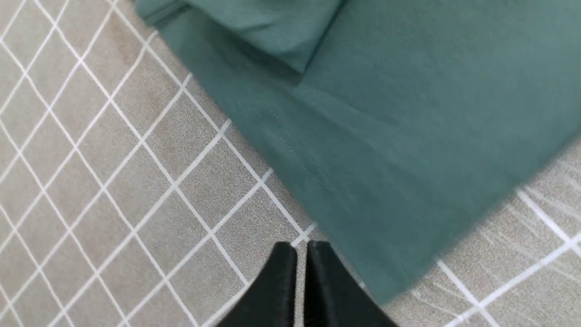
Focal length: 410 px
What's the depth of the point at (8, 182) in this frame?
0.316 m
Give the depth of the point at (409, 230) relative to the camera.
0.196 m
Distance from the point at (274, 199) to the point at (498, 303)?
0.119 m
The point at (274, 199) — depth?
0.228 m
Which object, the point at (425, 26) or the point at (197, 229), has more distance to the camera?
the point at (197, 229)
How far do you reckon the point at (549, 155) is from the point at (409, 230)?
0.067 m
